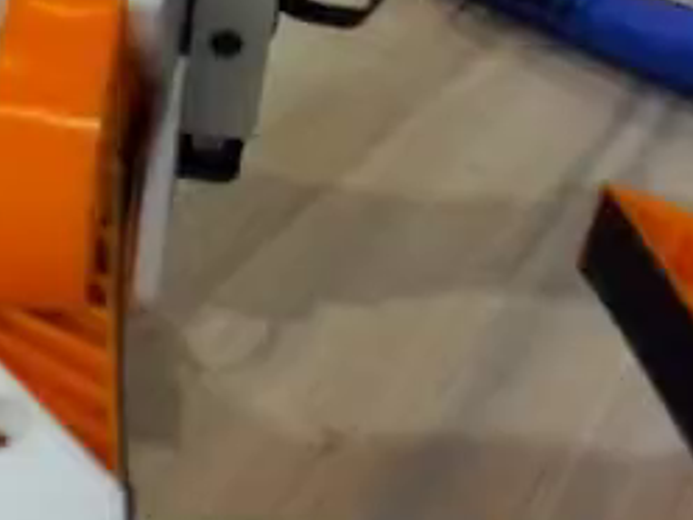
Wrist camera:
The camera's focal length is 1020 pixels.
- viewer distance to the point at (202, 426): 0.361 meters
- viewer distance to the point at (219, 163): 0.258 meters
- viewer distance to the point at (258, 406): 0.376 meters
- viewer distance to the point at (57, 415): 0.115 meters
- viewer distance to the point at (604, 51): 0.639 meters
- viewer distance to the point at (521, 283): 0.471 meters
